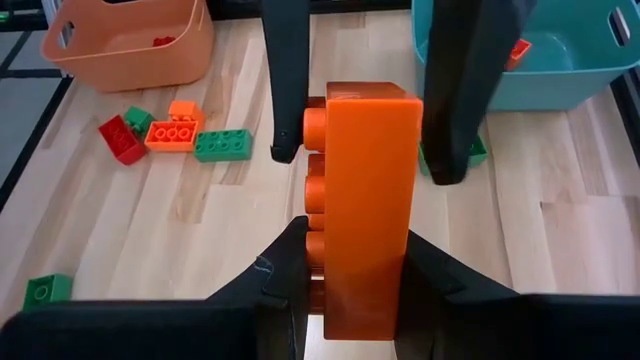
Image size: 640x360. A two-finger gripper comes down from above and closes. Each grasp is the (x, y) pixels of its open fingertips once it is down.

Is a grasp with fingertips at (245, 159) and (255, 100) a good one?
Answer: No

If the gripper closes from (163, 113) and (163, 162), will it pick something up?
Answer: Yes

